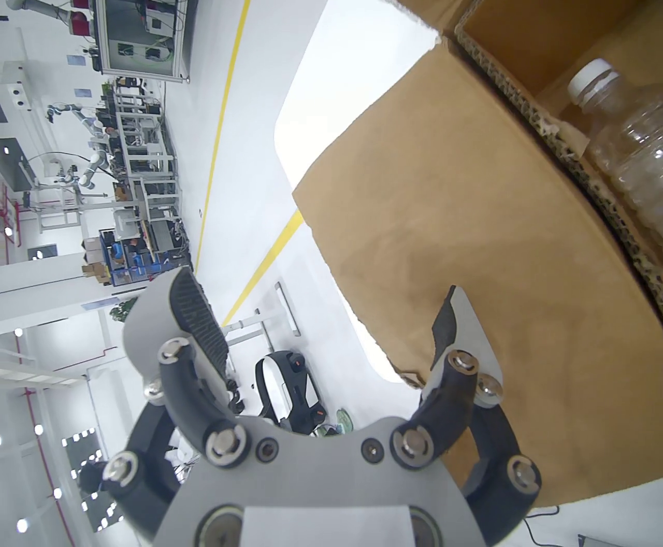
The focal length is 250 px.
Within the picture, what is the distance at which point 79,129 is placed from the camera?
13.338 ft

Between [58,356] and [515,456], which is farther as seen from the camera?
[58,356]

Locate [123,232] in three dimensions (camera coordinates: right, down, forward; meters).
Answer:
(-3.568, -0.777, 4.270)

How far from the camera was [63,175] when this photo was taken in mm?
3715

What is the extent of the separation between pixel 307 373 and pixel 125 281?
4733 mm

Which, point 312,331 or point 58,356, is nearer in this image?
point 312,331

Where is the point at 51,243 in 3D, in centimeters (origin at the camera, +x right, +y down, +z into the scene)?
(-539.6, -64.8, 453.2)

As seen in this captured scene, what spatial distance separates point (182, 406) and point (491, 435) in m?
0.091

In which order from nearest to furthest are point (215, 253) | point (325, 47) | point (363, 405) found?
point (325, 47) → point (363, 405) → point (215, 253)

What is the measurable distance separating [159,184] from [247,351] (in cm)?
347.3

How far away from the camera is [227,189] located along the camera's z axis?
8.164 ft

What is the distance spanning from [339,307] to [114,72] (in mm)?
3324

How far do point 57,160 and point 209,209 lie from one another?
3882mm

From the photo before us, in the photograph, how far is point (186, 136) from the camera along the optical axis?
3.177 meters

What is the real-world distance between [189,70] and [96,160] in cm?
222.6

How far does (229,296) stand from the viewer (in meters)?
3.239

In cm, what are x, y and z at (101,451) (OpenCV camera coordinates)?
(-507.7, 402.4, 518.7)

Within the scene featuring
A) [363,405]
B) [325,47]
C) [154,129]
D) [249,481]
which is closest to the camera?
[249,481]

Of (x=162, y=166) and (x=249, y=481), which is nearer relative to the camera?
(x=249, y=481)

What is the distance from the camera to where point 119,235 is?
426.2 cm

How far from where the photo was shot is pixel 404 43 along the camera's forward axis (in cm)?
28.6

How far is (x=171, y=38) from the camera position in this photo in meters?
2.252

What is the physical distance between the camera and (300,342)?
202.1cm
